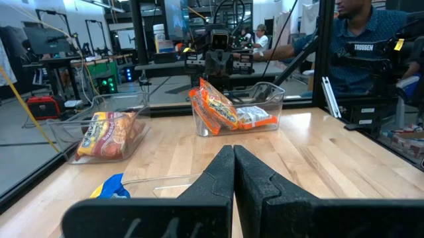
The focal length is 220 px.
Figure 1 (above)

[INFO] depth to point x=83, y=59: 12.9 feet
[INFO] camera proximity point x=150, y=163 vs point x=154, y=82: point x=150, y=163
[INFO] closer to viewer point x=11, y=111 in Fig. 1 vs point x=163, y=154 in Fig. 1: point x=163, y=154 in Fig. 1
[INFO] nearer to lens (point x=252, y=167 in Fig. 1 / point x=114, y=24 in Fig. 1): point x=252, y=167 in Fig. 1
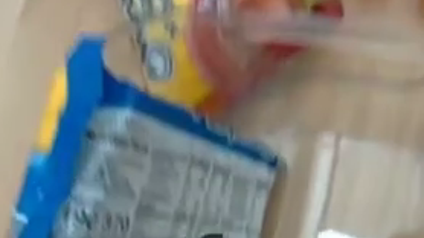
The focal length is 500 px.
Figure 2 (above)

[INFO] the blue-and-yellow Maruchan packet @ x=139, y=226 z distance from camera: 0.6 feet
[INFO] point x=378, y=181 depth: 0.8 feet
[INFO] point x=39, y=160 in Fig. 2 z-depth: 0.5 feet
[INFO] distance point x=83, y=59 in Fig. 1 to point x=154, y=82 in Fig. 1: 11.4 feet
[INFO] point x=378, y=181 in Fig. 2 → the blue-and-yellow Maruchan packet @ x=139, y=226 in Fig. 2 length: 0.4 feet
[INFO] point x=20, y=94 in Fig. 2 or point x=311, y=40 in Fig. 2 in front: point x=311, y=40 in Fig. 2
